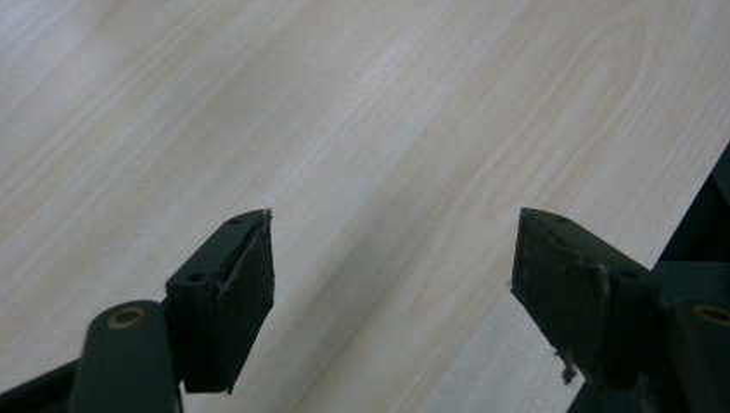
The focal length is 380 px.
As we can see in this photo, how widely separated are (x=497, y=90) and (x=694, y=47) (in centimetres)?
10.0

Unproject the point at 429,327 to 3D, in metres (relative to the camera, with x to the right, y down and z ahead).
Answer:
(0.025, 0.047, 0.146)

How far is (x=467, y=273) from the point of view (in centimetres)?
15.1

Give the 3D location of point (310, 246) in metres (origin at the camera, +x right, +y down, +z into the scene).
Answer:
(-0.022, 0.016, 0.151)

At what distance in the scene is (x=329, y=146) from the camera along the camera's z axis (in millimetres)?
161

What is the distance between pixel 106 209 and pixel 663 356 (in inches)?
7.14

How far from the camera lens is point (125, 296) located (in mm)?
145

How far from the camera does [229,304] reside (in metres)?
0.073

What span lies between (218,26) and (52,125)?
0.083 metres

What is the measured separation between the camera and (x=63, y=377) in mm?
61

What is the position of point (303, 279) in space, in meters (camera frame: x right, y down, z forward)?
(-0.024, 0.029, 0.149)

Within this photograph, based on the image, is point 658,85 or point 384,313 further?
point 658,85

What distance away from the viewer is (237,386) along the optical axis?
13.9cm

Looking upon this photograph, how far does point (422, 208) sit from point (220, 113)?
96 mm

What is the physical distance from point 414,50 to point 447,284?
105 millimetres

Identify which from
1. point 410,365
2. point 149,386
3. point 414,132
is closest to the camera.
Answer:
point 149,386

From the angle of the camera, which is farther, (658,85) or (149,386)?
(658,85)

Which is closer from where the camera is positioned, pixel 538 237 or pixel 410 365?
pixel 538 237

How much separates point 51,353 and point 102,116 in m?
0.096

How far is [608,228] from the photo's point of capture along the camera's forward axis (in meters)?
0.157

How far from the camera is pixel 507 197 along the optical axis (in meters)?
0.158

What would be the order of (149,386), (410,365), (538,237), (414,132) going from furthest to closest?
(414,132) → (410,365) → (538,237) → (149,386)

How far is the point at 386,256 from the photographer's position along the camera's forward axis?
15.1 centimetres
